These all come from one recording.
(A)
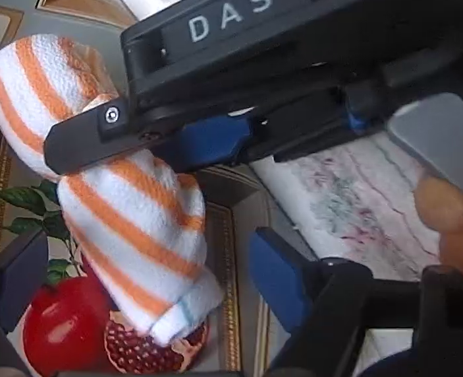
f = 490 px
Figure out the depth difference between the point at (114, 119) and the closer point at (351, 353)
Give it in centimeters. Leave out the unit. 7.1
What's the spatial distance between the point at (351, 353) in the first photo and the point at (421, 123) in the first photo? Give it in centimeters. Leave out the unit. 7.9
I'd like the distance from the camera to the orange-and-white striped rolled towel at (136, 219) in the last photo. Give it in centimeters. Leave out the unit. 16.4
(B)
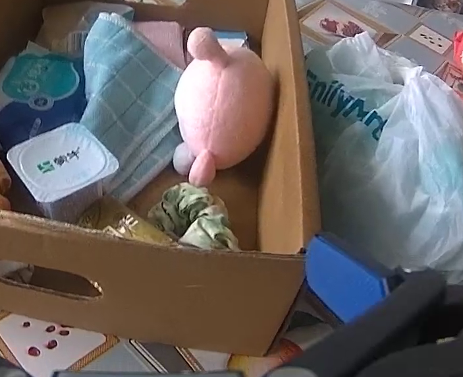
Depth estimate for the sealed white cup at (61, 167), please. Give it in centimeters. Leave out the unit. 31.9
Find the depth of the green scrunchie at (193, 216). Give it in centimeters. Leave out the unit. 35.6
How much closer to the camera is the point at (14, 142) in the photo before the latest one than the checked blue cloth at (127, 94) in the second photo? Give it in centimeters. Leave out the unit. 22.6
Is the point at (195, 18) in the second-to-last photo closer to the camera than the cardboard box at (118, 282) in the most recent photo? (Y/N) Y
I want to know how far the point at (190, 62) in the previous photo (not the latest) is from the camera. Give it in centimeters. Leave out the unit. 11.1
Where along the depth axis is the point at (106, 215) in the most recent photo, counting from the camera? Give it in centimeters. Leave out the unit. 32.3
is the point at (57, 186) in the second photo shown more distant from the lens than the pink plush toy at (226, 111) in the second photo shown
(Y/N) N
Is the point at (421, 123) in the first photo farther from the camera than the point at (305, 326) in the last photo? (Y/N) N
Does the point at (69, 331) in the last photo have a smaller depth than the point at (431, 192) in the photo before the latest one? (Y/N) N
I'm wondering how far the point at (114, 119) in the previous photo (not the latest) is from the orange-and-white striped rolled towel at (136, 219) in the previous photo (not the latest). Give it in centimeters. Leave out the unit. 3.6
